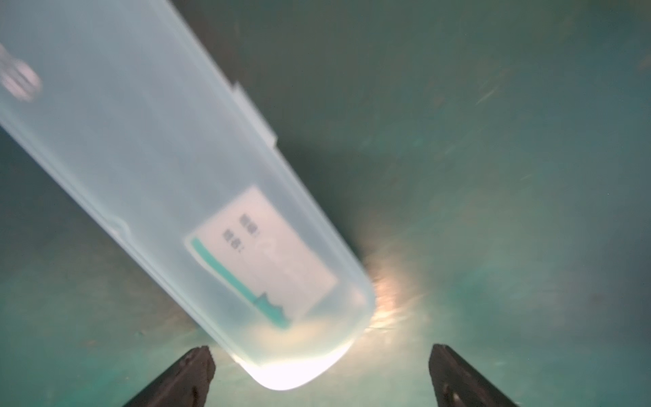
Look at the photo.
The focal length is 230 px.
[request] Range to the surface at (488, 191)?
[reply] Close to 13.1 centimetres.
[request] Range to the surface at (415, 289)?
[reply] Close to 13.4 centimetres.
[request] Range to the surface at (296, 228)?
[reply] Close to 11.7 centimetres.
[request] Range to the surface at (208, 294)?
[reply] Close to 11.4 centimetres.
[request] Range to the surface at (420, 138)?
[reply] Close to 12.0 centimetres.
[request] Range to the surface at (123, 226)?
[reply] Close to 10.2 centimetres.
